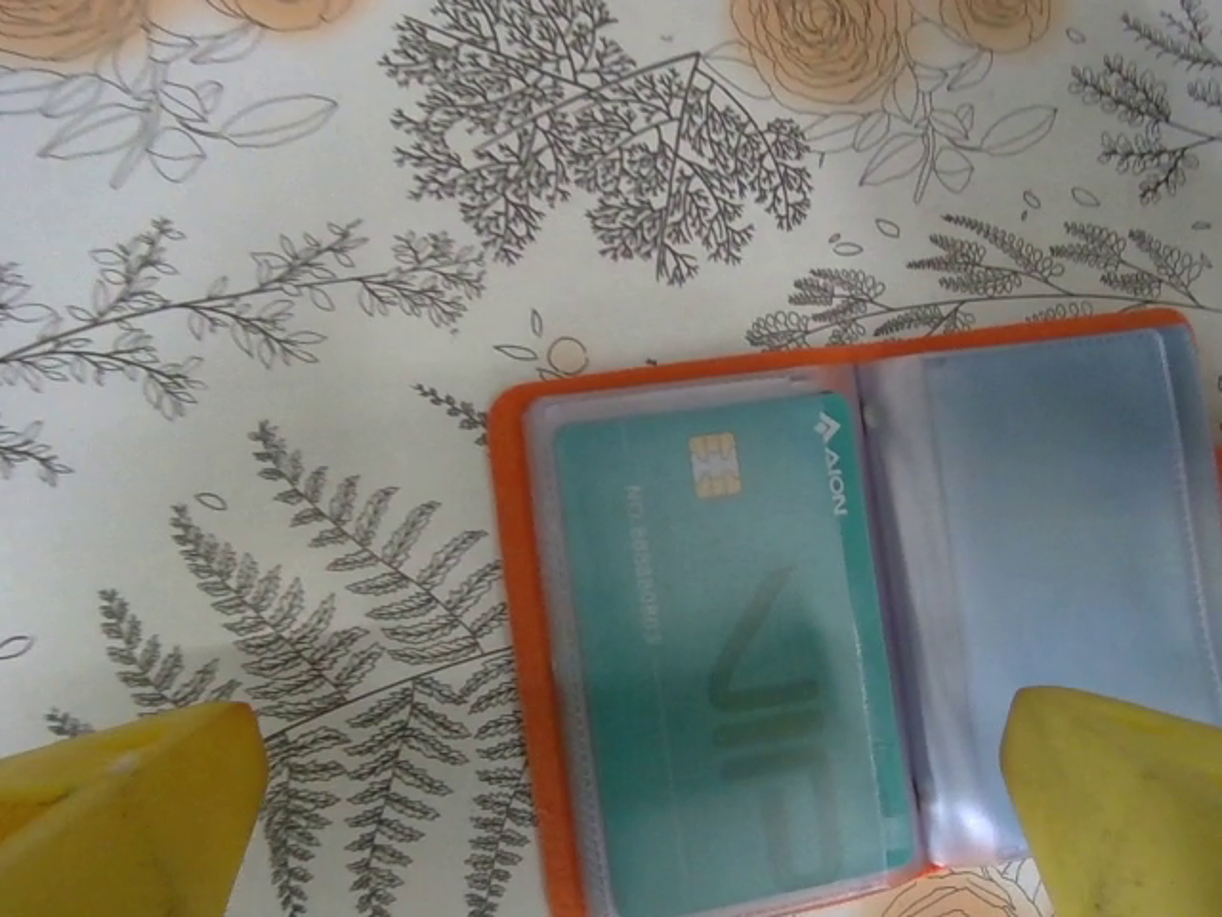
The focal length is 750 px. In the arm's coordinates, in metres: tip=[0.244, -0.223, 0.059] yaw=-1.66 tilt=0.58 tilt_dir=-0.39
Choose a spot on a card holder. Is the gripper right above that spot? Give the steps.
Card holder: pixel (545, 673)
Going straight down, the gripper lands at: (593, 682)
Gap right in the picture ≈ -0.008 m
Gap up in the picture ≈ 0.000 m
Picture right, in the arm's axes = (cos(yaw), sin(yaw)) = (cos(-1.66), sin(-1.66)) = (-0.089, -0.996)
Picture up, in the arm's axes = (-sin(yaw), cos(yaw)) = (0.996, -0.089)
Move = gap right * picture right + gap up * picture up = -0.008 * (-0.089, -0.996) + 0.000 * (0.996, -0.089) = (0.001, 0.008) m
Target = tip + move = (0.244, -0.223) + (0.001, 0.008) = (0.245, -0.215) m
Length of the move = sqrt(0.001^2 + 0.008^2) = 0.008 m
Lined up (within 0.02 m)? 0.008 < 0.02, so yes
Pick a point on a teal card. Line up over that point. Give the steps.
Teal card: pixel (726, 648)
Going straight down, the gripper lands at: (593, 682)
Gap right in the picture ≈ 0.024 m
Gap up in the picture ≈ 0.004 m
Picture right, in the arm's axes = (cos(yaw), sin(yaw)) = (cos(-1.66), sin(-1.66)) = (-0.089, -0.996)
Picture up, in the arm's axes = (-sin(yaw), cos(yaw)) = (0.996, -0.089)
Move = gap right * picture right + gap up * picture up = 0.024 * (-0.089, -0.996) + 0.004 * (0.996, -0.089) = (0.002, -0.024) m
Target = tip + move = (0.244, -0.223) + (0.002, -0.024) = (0.246, -0.247) m
Length of the move = sqrt(0.002^2 + (-0.024)^2) = 0.024 m
Already lined up (within 0.02 m)? 0.024 >= 0.02, so no
